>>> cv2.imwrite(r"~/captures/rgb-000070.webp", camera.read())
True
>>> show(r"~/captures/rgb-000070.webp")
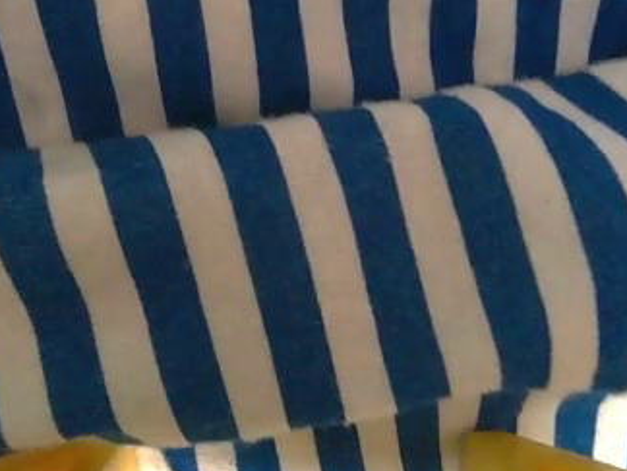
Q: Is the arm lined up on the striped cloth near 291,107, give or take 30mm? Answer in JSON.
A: {"value": false}
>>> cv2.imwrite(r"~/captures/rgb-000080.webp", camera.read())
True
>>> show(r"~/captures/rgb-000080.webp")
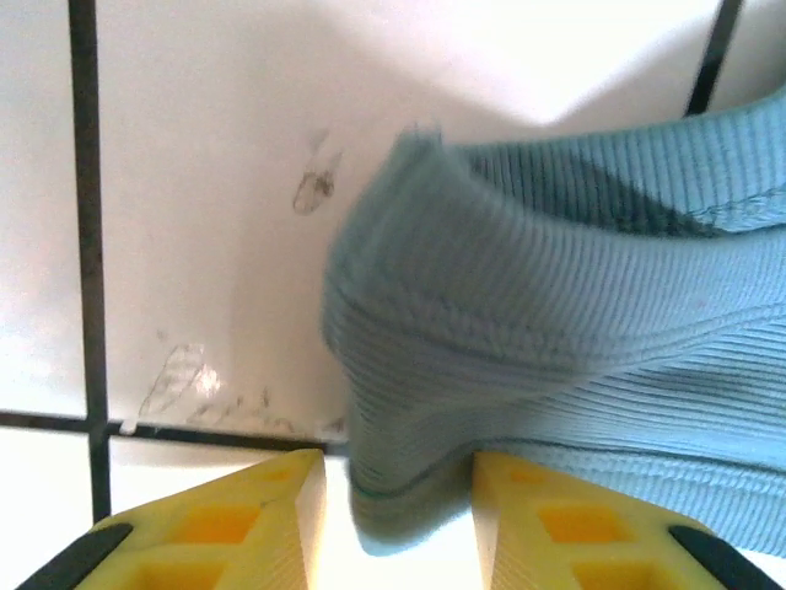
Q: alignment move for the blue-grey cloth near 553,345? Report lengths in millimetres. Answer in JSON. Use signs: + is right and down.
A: {"right_mm": 26, "down_mm": -29}
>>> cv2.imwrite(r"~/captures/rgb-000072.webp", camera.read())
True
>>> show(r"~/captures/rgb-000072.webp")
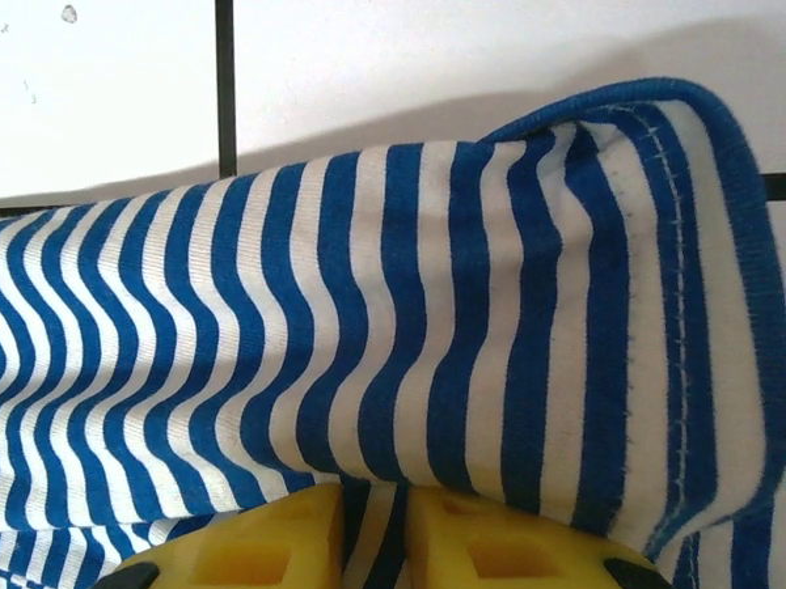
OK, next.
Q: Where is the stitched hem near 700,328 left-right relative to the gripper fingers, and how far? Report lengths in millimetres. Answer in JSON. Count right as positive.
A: {"right_mm": 41}
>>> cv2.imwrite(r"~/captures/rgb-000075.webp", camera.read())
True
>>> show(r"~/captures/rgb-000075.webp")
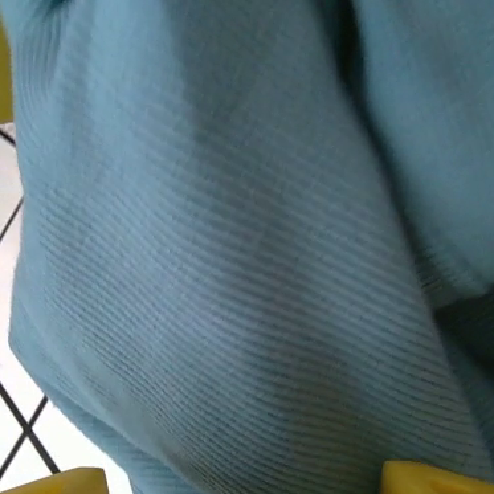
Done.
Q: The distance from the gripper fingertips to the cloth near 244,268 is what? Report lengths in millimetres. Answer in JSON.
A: {"value_mm": 41}
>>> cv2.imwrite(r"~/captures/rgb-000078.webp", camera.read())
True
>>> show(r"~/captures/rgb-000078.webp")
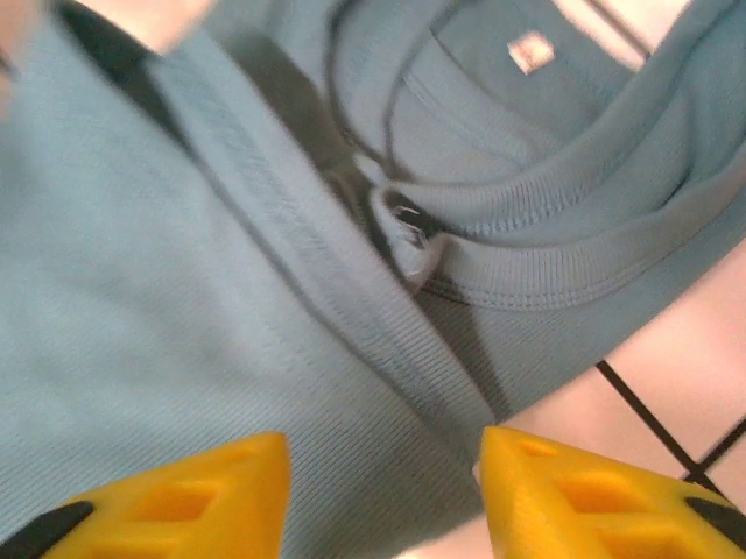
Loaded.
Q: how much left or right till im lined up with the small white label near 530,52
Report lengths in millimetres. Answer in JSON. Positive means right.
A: {"right_mm": 59}
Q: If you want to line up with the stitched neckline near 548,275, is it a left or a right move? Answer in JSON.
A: {"value": "right"}
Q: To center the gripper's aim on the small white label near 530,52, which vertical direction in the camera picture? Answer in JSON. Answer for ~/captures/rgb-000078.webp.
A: {"value": "up"}
